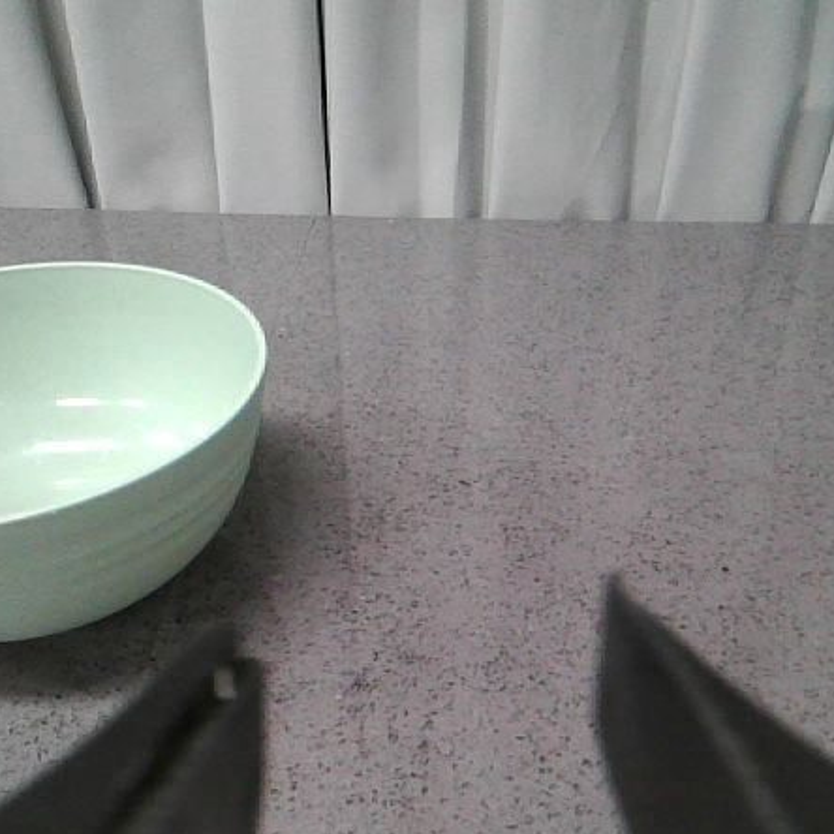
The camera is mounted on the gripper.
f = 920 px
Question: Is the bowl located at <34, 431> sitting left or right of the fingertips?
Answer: left

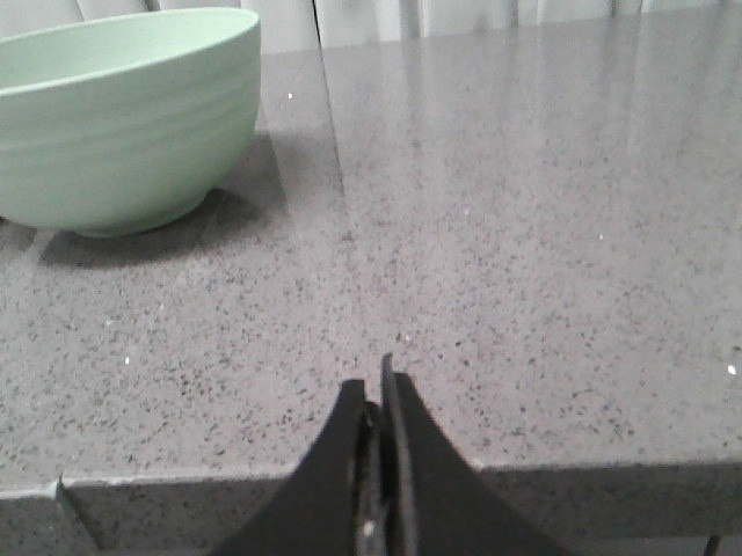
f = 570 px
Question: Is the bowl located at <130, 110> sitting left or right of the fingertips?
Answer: left

